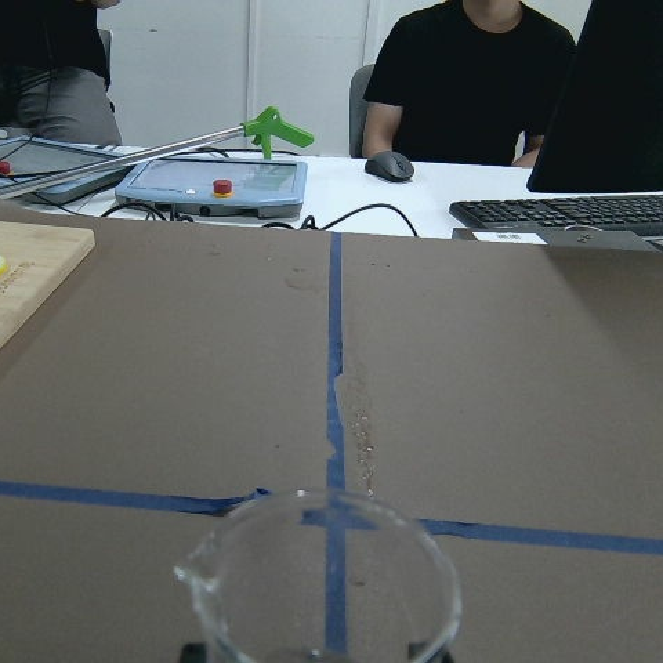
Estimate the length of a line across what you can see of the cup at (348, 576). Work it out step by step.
Physical span ~ 12.7 cm
Endpoints: (177, 576), (457, 576)
Span in pixels = 457 - 177 = 280 px
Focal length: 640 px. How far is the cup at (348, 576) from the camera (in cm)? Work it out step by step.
Distance from the camera = focal length * physical span / span in pixels = 640 * 12.7 / 280 = 29.0 cm
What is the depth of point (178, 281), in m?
0.558
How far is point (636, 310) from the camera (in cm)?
53.9
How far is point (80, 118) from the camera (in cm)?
146.6
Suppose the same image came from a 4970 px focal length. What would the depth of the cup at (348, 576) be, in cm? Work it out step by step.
Distance from the camera = focal length * physical span / span in pixels = 4970 * 12.7 / 280 = 225.4 cm
